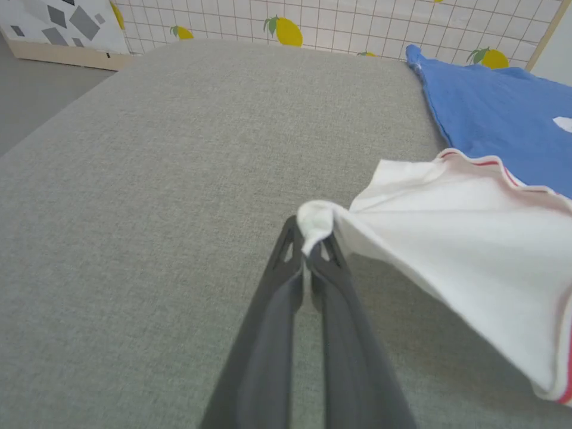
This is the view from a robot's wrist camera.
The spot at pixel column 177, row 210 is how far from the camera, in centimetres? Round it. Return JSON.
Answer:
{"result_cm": 21}
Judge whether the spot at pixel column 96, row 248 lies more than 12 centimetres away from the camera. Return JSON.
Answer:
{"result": true}
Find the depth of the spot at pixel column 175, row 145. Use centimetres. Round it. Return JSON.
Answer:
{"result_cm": 25}
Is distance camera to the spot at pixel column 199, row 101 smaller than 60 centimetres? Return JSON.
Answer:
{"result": true}
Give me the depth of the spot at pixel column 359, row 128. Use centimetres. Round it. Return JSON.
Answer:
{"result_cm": 27}
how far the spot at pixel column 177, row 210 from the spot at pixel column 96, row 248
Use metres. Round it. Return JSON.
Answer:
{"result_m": 0.06}
